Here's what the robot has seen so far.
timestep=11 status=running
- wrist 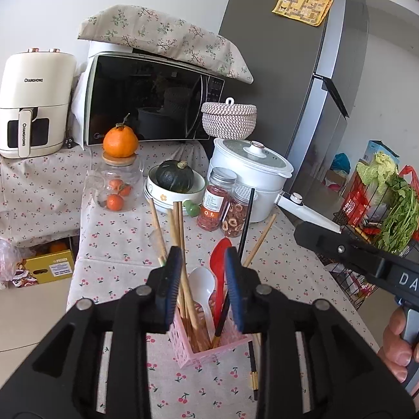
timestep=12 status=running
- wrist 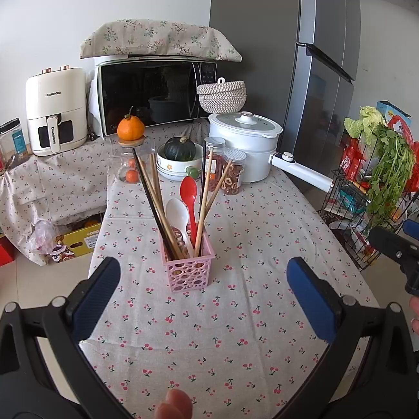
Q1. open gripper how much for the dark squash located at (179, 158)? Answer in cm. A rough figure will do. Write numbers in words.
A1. Ten centimetres

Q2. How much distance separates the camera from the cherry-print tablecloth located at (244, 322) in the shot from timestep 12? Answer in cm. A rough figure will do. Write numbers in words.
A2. Twenty-eight centimetres

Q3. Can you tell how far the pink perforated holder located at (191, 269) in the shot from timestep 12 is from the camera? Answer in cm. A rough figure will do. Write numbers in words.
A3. Twenty-nine centimetres

